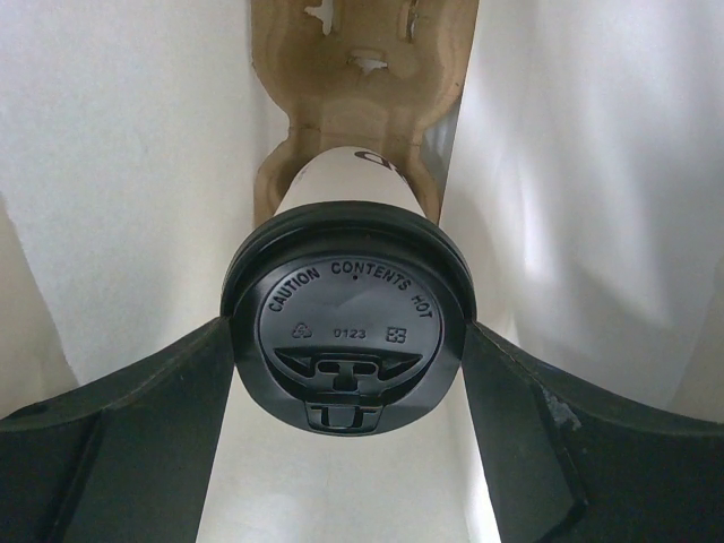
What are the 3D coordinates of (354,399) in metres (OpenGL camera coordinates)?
(0.001, -0.041, -0.147)

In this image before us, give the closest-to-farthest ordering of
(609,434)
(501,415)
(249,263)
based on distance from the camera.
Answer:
1. (609,434)
2. (501,415)
3. (249,263)

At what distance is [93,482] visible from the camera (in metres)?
0.068

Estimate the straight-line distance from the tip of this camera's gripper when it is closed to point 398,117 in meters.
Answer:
0.111

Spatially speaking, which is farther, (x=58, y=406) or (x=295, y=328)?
(x=295, y=328)

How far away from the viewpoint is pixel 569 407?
77 mm

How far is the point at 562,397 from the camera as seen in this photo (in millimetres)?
83

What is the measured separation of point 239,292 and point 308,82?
119 millimetres

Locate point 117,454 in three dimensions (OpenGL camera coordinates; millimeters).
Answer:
(-40, -30, -75)

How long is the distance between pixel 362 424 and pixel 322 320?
0.141ft

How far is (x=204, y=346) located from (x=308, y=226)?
43 mm

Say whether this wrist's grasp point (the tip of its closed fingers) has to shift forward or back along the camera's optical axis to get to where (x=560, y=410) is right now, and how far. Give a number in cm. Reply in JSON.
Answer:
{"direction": "back", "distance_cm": 7.0}

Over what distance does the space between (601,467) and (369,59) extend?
0.189m

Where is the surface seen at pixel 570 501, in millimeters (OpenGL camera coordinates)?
(37, -38, -75)

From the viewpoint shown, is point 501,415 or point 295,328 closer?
point 501,415

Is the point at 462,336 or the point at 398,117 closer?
the point at 462,336

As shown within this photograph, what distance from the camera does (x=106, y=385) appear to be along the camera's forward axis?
0.089m

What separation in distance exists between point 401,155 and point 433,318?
0.108m

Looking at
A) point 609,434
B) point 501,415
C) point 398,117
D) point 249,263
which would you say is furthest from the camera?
point 398,117

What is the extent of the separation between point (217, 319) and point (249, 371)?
1.9 centimetres

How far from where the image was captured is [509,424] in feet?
0.342

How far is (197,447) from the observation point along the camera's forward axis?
0.113 metres

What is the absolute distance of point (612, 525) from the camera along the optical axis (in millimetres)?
67

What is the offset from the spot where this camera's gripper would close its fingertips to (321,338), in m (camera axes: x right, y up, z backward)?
(-0.008, -0.001, 0.013)

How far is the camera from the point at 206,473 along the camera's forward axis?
0.120 m

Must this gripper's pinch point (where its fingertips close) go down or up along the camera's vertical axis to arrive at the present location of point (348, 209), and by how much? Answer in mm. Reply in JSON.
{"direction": "up", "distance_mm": 37}

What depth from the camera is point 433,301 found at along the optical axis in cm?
13.0
